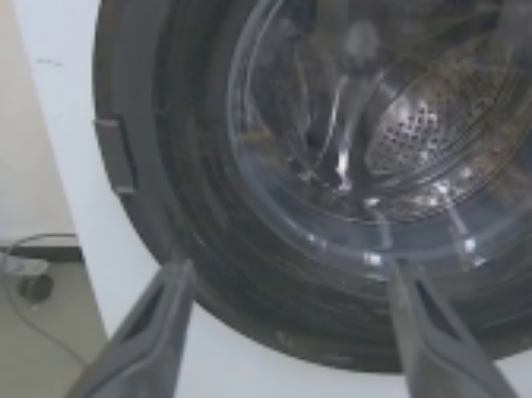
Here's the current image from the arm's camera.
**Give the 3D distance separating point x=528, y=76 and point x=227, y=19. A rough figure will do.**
about 250 millimetres

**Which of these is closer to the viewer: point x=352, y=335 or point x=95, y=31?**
point x=95, y=31

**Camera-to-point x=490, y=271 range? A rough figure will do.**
about 426 millimetres

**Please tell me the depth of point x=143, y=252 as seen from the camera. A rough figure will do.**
about 470 millimetres

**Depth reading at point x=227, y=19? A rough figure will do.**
about 373 millimetres

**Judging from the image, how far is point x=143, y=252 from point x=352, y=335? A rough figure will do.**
about 213 millimetres

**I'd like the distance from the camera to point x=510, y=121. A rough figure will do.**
about 428 millimetres

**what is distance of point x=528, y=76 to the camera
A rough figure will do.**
about 405 millimetres

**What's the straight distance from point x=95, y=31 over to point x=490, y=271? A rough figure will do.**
about 382 millimetres

